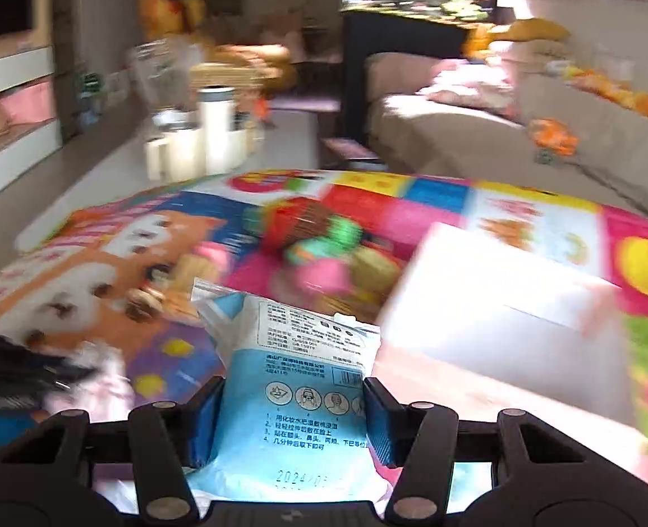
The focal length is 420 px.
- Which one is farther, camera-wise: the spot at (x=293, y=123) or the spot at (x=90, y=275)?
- the spot at (x=293, y=123)
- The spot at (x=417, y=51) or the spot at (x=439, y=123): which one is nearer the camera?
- the spot at (x=439, y=123)
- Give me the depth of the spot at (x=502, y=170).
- 1.13 m
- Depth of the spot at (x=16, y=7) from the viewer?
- 1.63 m
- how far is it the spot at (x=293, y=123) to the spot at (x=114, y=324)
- 1.23 m
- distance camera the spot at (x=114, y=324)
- 0.33 m
